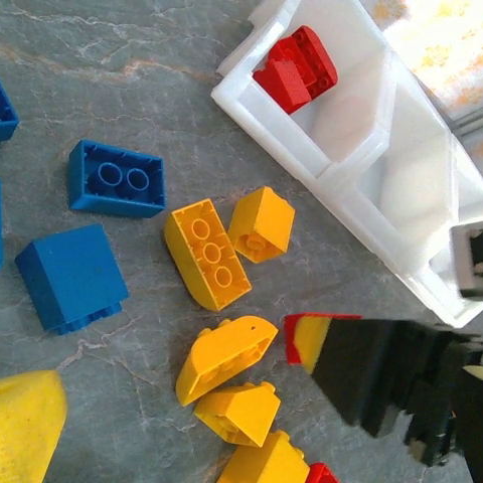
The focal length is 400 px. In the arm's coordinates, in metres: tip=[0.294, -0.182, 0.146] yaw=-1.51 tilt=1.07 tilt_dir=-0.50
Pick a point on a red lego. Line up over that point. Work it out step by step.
Red lego: at (317, 468)
Where the gripper would land: (58, 396)
Gap right in the picture: about 0.160 m
Gap up in the picture: about -0.042 m
Picture right, in the arm's axes = (cos(yaw), sin(yaw)) = (cos(-1.51), sin(-1.51)) = (0.061, -0.998)
Picture up, in the arm's axes = (-sin(yaw), cos(yaw)) = (0.998, 0.061)
Move = gap right * picture right + gap up * picture up = 0.160 * (0.061, -0.998) + (-0.042) * (0.998, 0.061) = (-0.032, -0.162) m
New position = tip + move = (0.294, -0.182) + (-0.032, -0.162) = (0.262, -0.344) m
Length of the move = sqrt((-0.032)^2 + (-0.162)^2) = 0.165 m
Lined up already (within 0.02 m)? 0.165 >= 0.02, so no
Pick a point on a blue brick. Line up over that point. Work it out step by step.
Blue brick: at (72, 279)
Where the gripper would land: (58, 396)
Gap right in the picture: about -0.012 m (measured parallel to the ground, though from here the point appears right of the landing spot)
Gap up in the picture: about 0.048 m
Picture right, in the arm's axes = (cos(yaw), sin(yaw)) = (cos(-1.51), sin(-1.51)) = (0.061, -0.998)
Picture up, in the arm's axes = (-sin(yaw), cos(yaw)) = (0.998, 0.061)
Move = gap right * picture right + gap up * picture up = -0.012 * (0.061, -0.998) + 0.048 * (0.998, 0.061) = (0.047, 0.015) m
New position = tip + move = (0.294, -0.182) + (0.047, 0.015) = (0.341, -0.167) m
Length of the move = sqrt(0.047^2 + 0.015^2) = 0.049 m
Lined up already (within 0.02 m)? 0.049 >= 0.02, so no
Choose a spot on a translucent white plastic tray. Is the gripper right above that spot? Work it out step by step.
Translucent white plastic tray: at (370, 146)
Where the gripper would land: (58, 396)
Gap right in the picture: about 0.179 m
Gap up in the picture: about 0.185 m
Picture right, in the arm's axes = (cos(yaw), sin(yaw)) = (cos(-1.51), sin(-1.51)) = (0.061, -0.998)
Picture up, in the arm's axes = (-sin(yaw), cos(yaw)) = (0.998, 0.061)
Move = gap right * picture right + gap up * picture up = 0.179 * (0.061, -0.998) + 0.185 * (0.998, 0.061) = (0.196, -0.167) m
New position = tip + move = (0.294, -0.182) + (0.196, -0.167) = (0.490, -0.349) m
Length of the move = sqrt(0.196^2 + (-0.167)^2) = 0.257 m
Lined up (within 0.02 m)? 0.257 >= 0.02, so no
